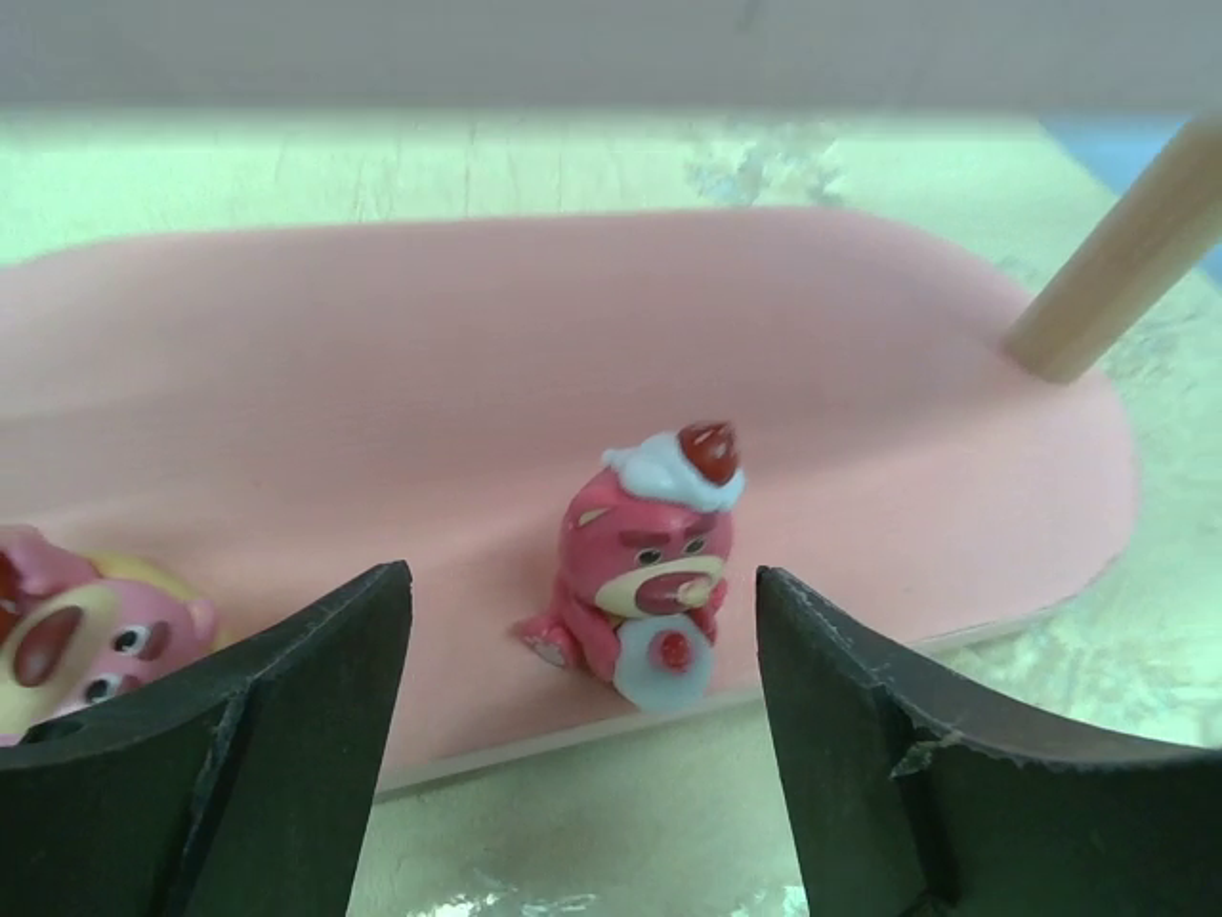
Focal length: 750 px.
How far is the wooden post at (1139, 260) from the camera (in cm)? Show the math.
True size ~ 2.8 cm
Endpoints: (1100, 226), (1169, 285)
Size in pixels = sqrt((1169 - 1100)**2 + (285 - 226)**2) = 91 px
Distance from the camera = focal length * true size / size in pixels = 750 * 2.8 / 91 = 23.1 cm
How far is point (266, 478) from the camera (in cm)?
19.2
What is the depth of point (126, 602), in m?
0.136
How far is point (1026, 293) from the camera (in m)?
0.293
